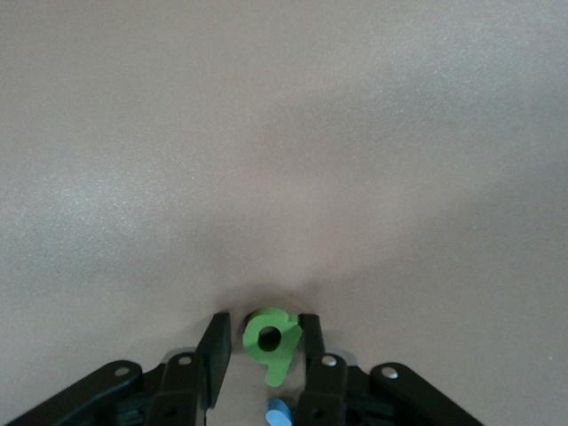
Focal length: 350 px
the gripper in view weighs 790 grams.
If I'm looking through this camera, how far away is the blue letter at (279, 414) (inches)? A rough figure will do. Leave out the unit.
6
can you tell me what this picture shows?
a black two-fingered gripper is reaching over a plain greyish surface, with a green character-shaped piece between its fingers and a bit of something blue below it.
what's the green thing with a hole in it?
it looks like a small green letter or number, shaped like a p or a 9.
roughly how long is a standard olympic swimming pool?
an olympic swimming pool is 50 metres long.
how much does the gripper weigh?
790 grams
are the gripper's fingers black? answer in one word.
yes
